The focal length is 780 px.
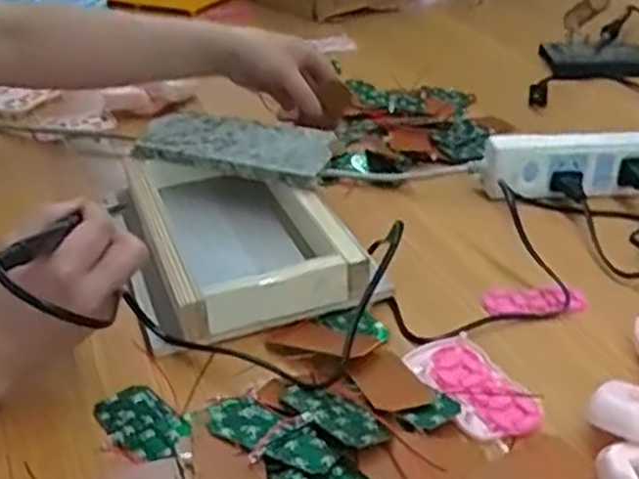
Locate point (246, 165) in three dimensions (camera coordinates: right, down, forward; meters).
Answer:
(-0.061, -0.061, 0.649)

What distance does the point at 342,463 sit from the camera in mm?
420

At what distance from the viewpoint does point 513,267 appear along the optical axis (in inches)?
30.73

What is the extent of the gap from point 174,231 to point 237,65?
7.25 inches

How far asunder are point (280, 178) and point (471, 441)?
289 millimetres

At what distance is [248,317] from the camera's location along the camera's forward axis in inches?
21.08

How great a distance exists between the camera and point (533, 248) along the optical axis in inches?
24.76

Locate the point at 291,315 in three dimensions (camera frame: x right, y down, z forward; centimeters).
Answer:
(-2.0, 5.3, 54.7)

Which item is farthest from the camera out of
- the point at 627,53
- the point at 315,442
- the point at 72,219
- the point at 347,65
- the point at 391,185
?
the point at 347,65

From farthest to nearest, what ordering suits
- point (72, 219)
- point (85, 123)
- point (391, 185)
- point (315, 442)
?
point (85, 123) > point (391, 185) > point (72, 219) > point (315, 442)

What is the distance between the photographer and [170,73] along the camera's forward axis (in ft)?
2.68

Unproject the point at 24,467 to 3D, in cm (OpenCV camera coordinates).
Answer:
(-16.2, 12.6, 42.5)

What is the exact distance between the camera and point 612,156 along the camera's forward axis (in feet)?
2.31

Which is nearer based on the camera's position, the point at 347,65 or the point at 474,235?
the point at 474,235

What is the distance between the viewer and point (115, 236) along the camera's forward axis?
0.47 metres

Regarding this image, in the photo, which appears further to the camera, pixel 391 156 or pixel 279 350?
pixel 391 156

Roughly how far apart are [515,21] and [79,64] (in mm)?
871

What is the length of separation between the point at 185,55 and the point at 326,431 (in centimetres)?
47.7

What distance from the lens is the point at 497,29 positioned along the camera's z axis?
4.521ft

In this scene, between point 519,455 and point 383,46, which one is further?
point 383,46

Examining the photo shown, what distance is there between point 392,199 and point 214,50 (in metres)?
0.23

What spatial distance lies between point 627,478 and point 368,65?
2.764 ft

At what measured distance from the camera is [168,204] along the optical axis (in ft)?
2.41
